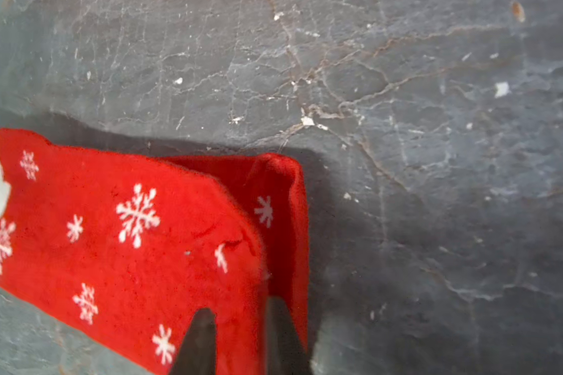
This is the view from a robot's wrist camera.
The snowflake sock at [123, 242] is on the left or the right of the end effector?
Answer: Left.
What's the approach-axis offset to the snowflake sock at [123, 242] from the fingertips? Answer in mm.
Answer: 54mm in the pointing direction.
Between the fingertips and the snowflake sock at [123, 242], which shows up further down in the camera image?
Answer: The fingertips are further down in the camera image.
